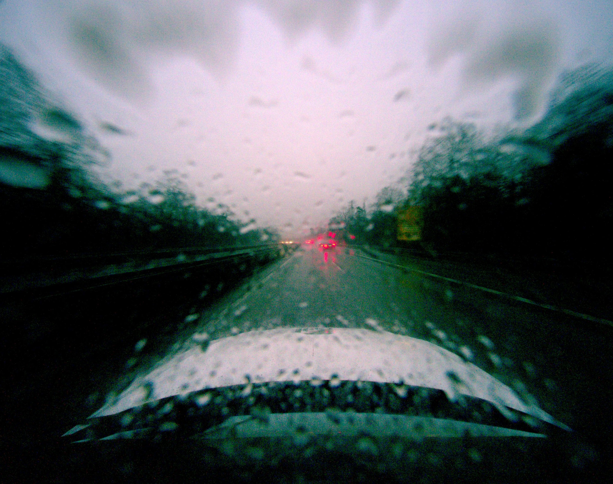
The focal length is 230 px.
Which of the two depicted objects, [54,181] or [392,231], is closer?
[392,231]

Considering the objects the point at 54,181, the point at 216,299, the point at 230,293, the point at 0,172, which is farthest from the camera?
the point at 54,181

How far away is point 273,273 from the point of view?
1111 cm

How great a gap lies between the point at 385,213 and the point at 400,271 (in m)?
6.82

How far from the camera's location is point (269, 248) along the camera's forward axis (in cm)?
2309

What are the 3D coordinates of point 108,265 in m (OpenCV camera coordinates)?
(-3.91, 0.47, 4.44)

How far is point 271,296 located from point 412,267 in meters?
23.6

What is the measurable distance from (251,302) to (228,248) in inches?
227

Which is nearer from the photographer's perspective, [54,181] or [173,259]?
[173,259]

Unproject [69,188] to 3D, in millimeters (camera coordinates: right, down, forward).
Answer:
(-25431, -5420, 24177)

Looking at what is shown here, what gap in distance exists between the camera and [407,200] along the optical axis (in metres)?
26.3

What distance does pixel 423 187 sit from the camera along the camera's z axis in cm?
2578

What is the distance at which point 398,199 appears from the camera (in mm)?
26462

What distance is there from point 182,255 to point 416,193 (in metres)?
25.5

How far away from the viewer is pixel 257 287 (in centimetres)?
773

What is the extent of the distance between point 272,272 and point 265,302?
542 centimetres

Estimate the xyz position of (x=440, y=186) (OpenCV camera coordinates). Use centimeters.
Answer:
(1416, -587, 2512)

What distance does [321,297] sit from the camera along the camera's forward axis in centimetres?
658

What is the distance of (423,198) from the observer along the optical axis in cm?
2586

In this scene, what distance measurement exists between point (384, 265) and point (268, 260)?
16312 mm

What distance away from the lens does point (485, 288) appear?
23.7 ft

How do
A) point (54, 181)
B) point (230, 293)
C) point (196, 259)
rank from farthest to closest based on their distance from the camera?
point (54, 181)
point (196, 259)
point (230, 293)

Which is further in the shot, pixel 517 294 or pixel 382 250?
pixel 382 250
